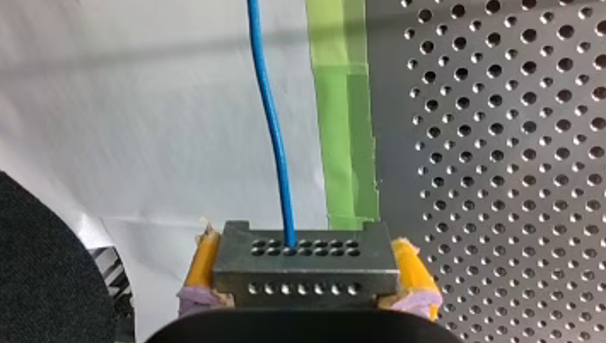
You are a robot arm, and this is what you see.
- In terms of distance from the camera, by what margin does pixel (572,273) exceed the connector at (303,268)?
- 10 in.
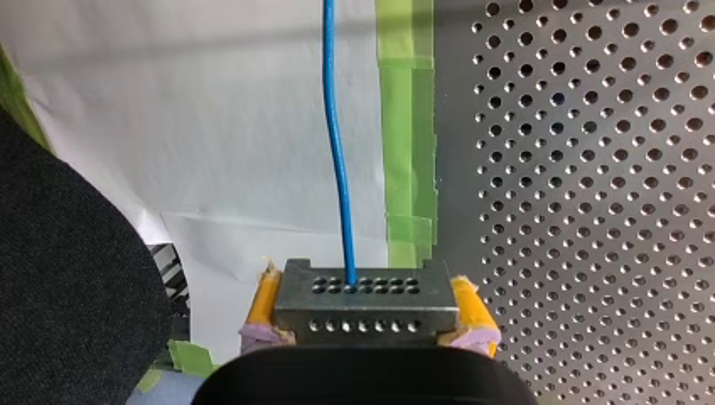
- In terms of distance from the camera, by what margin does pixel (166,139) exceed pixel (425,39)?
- 6 in.
